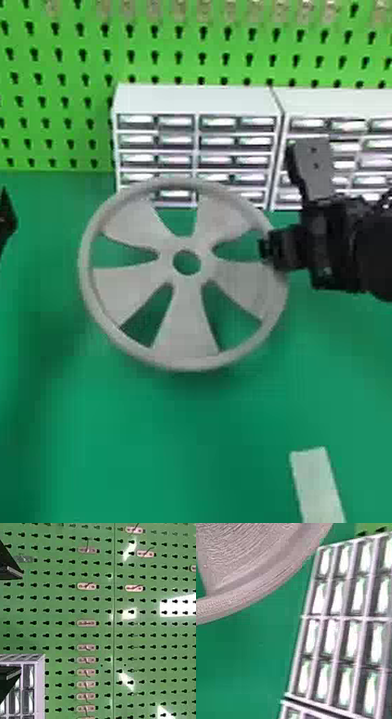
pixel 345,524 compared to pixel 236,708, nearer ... pixel 236,708
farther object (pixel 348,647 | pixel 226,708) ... pixel 348,647
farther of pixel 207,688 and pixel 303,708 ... pixel 303,708
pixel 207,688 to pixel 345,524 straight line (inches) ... 20.9
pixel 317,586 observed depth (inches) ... 19.2
